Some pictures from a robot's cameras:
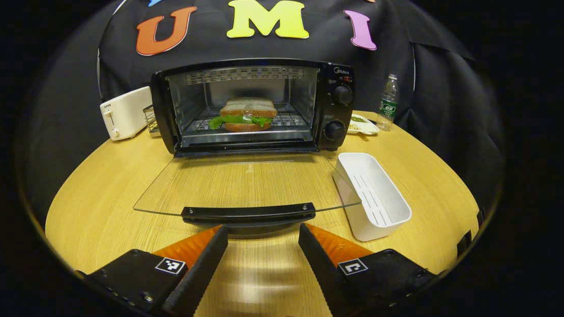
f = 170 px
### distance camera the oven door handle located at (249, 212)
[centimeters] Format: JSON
{"estimate_cm": 14.5}

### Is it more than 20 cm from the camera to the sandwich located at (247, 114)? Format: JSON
{"estimate": true}

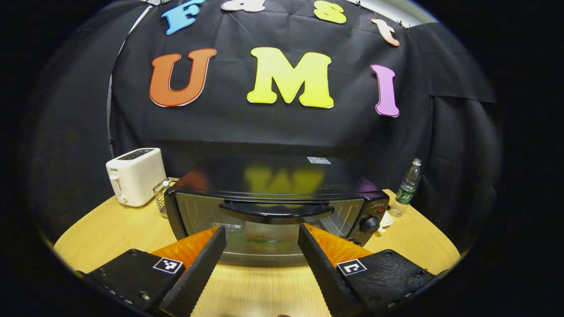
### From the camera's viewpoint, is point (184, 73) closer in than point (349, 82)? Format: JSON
{"estimate": true}

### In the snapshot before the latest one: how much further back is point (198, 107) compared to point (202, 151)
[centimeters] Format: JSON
{"estimate_cm": 6.8}

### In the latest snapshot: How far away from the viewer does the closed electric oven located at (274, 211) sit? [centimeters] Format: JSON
{"estimate_cm": 16.6}

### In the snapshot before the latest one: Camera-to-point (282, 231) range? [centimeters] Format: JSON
{"estimate_cm": 17.8}

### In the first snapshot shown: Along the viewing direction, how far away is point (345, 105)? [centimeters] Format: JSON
{"estimate_cm": 25.0}

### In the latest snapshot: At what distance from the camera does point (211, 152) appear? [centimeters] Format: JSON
{"estimate_cm": 57.6}

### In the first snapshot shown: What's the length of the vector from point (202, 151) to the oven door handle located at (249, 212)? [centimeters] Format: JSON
{"estimate_cm": 18.2}

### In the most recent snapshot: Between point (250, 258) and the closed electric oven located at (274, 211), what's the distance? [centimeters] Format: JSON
{"estimate_cm": 14.8}

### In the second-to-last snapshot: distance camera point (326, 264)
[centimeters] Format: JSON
{"estimate_cm": 7.6}

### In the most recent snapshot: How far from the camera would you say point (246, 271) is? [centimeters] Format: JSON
{"estimate_cm": 23.2}

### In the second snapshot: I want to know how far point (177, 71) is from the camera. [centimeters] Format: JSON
{"estimate_cm": 47.9}

